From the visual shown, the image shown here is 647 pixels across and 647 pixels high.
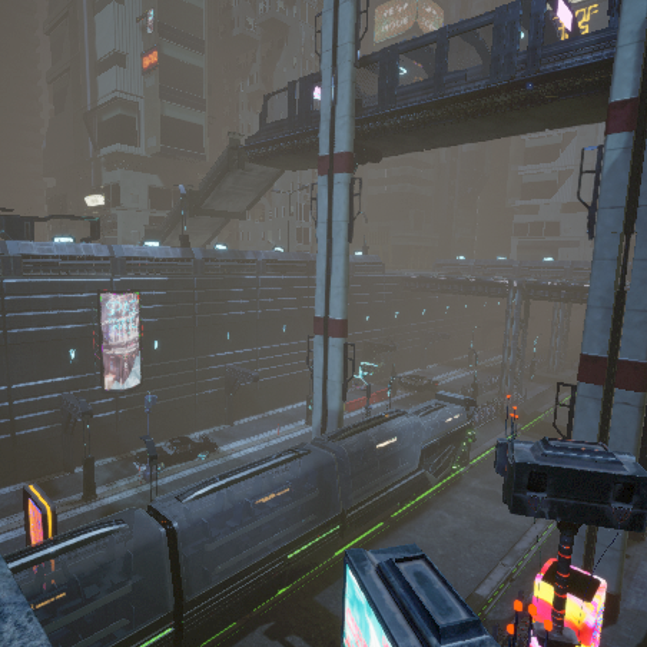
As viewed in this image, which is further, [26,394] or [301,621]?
[26,394]

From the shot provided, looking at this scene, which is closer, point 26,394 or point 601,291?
point 601,291

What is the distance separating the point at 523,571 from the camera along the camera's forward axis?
22020 millimetres

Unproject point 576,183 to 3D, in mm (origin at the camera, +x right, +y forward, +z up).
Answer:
(41731, 76807, 23062)

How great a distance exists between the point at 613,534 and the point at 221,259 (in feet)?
98.2

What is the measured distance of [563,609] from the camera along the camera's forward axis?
10520 millimetres

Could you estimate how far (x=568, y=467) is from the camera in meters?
9.74

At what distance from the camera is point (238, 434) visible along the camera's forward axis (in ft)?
115

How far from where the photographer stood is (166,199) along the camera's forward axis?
51971 mm

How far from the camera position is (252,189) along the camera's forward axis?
37.5 m

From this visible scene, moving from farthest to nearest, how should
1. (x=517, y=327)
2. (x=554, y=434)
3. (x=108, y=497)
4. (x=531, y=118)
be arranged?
(x=517, y=327) → (x=554, y=434) → (x=108, y=497) → (x=531, y=118)

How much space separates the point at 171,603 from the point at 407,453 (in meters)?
15.7

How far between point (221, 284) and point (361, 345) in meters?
19.3

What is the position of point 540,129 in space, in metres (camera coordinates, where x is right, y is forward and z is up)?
(10.78, 23.11, 9.66)

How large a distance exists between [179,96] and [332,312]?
1430 inches

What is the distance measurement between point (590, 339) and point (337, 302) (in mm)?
12587

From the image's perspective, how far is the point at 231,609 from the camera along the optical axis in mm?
16555

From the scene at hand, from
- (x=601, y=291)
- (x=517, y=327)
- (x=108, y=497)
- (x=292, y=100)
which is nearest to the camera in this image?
(x=601, y=291)

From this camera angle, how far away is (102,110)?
165 ft

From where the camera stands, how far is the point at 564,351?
5881 centimetres

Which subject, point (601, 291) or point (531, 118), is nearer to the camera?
point (601, 291)

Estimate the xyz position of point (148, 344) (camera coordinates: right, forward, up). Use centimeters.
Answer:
(-1224, 3165, -146)

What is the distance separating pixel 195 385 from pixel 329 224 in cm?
1723
